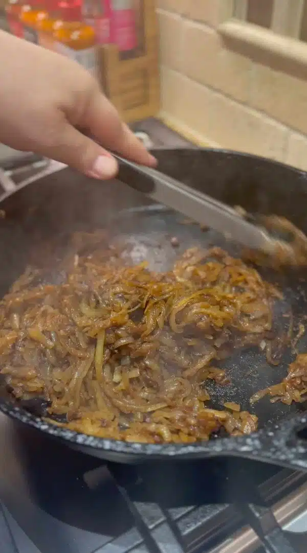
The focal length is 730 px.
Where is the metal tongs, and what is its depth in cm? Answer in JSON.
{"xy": [199, 207], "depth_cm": 67.6}
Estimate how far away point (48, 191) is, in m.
0.799
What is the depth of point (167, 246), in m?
0.811
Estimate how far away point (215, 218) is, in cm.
68.2
